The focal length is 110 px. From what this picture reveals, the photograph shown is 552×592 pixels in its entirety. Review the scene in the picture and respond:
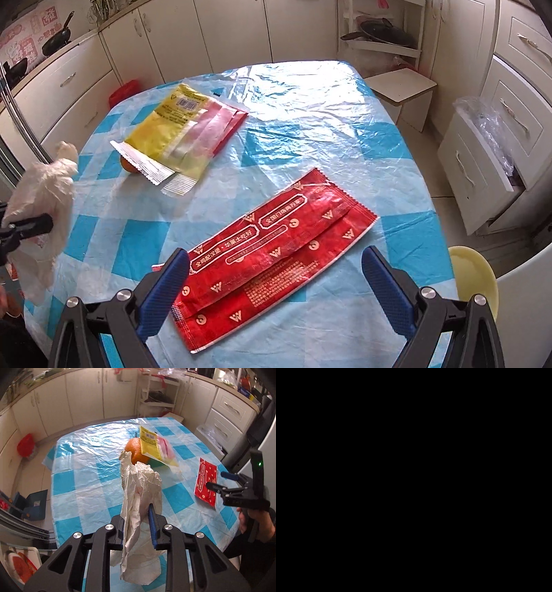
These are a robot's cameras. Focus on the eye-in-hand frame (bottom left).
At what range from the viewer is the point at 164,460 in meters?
0.237

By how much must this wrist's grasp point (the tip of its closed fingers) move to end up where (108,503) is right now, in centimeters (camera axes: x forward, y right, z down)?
(5.5, -5.2, 0.7)

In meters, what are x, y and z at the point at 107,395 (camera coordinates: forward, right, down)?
(0.802, -0.299, -0.869)

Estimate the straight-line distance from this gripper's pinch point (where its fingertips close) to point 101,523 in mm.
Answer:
78

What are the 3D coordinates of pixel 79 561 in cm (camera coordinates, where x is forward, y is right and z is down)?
(4.3, -3.6, 5.0)

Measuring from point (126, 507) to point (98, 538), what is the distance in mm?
41

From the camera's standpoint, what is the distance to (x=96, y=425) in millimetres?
317

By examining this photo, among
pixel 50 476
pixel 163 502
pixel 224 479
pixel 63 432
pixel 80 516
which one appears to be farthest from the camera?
pixel 63 432

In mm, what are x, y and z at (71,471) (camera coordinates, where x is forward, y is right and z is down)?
(212, -153, -21)

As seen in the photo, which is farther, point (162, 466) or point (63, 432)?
point (63, 432)

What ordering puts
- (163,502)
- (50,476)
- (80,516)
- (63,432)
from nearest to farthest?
(80,516) < (163,502) < (50,476) < (63,432)

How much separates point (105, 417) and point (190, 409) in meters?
0.914

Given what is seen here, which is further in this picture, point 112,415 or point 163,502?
point 112,415

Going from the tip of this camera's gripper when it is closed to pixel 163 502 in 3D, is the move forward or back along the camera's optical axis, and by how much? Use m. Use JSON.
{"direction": "forward", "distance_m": 0.066}

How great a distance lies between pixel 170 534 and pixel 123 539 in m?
0.035

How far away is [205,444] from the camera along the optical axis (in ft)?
2.208

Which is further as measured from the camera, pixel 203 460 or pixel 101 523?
pixel 203 460

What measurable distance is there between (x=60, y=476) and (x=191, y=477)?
12.35 inches

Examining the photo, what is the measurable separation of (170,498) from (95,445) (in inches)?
9.08

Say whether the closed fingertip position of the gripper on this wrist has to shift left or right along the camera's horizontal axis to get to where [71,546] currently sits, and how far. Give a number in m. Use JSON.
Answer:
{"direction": "left", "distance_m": 0.044}

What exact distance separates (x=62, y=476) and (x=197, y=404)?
1.075 meters

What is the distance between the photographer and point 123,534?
0.075 m

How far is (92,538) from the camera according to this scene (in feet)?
0.219

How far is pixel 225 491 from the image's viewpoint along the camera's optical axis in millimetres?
148

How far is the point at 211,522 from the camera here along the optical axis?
17.5 cm

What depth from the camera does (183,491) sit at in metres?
0.214

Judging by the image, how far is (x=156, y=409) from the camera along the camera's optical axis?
36.39 inches
